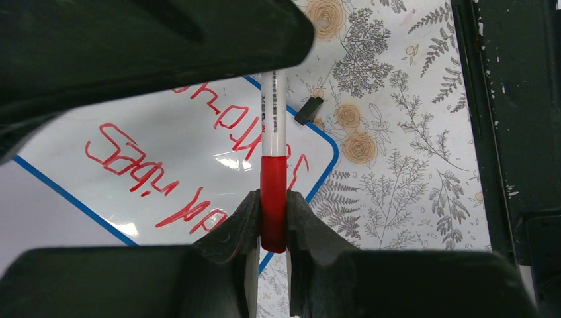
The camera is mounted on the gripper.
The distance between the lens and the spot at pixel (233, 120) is 30.7 cm.
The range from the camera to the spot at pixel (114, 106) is 28.9 cm.
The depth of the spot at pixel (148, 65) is 6.5 cm.
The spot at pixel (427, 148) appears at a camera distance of 30.6 cm.
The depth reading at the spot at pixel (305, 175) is 30.9 cm.
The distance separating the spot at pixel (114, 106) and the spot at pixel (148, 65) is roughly 26.7 cm.
